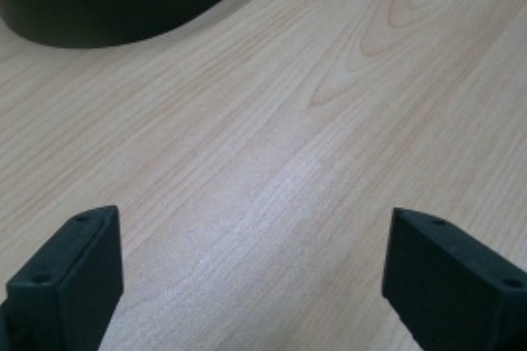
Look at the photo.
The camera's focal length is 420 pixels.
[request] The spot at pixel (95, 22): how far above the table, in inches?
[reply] The spot at pixel (95, 22) is 0.6 in above the table.
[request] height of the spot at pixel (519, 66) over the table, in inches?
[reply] The spot at pixel (519, 66) is 0.0 in above the table.
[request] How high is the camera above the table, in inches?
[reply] The camera is 5.2 in above the table.
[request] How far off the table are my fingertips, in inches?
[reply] The fingertips are 1.3 in off the table.
